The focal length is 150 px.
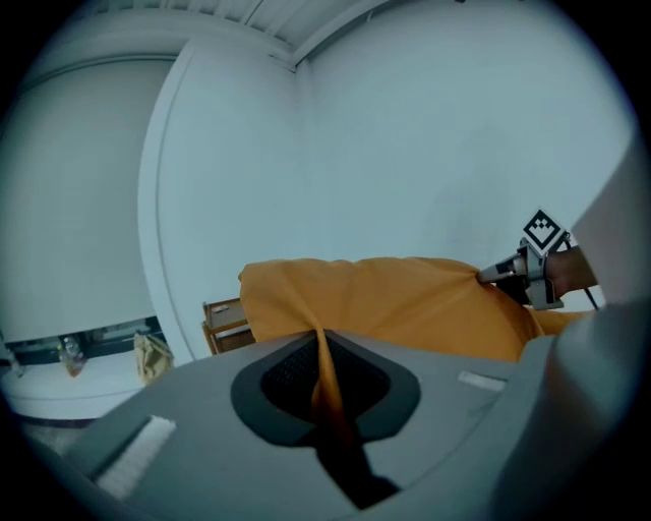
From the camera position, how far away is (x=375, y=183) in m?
0.769

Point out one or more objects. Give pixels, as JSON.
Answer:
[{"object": "pillow", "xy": [387, 300]}]

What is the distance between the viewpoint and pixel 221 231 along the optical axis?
730 mm

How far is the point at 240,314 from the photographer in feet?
2.019

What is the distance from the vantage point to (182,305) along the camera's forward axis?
60.6cm

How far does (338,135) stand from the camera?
0.858 metres

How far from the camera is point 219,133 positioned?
0.639 metres

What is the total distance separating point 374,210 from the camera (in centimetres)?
80.6

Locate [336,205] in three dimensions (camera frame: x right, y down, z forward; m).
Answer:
(0.090, -0.357, 0.981)

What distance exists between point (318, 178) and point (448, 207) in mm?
838

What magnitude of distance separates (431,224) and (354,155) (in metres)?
0.597

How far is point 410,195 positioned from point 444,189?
16.0 cm

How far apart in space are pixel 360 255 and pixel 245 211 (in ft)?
2.395

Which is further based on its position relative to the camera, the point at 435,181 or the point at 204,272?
the point at 204,272

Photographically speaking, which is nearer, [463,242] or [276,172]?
[463,242]

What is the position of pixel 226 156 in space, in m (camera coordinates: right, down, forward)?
(-0.545, -0.585, 0.692)

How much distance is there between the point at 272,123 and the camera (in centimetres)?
83.8

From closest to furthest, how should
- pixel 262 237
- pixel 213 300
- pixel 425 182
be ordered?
pixel 425 182, pixel 213 300, pixel 262 237
